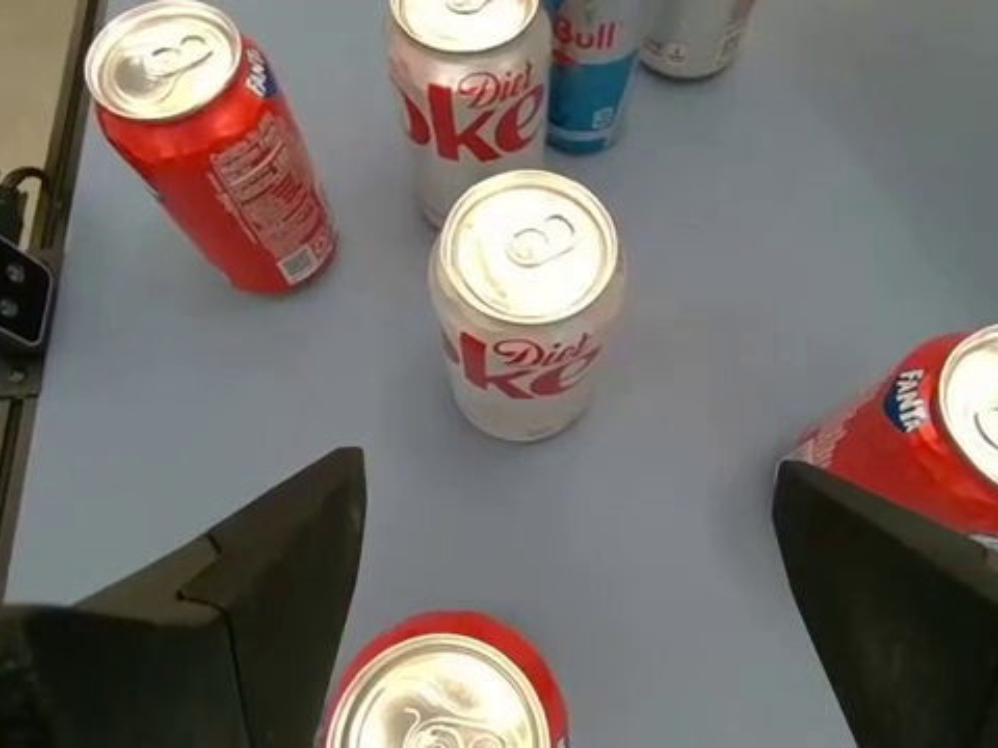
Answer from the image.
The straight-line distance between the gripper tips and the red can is 0.087 metres.
